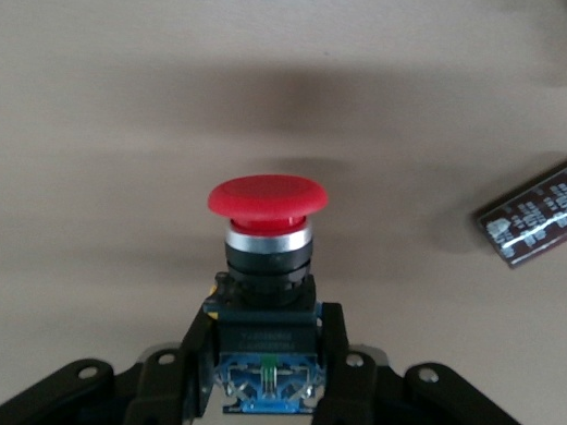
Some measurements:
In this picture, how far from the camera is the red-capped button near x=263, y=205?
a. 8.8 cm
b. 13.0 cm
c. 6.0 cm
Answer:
b.
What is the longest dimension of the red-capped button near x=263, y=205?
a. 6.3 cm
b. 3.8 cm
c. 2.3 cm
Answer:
b.
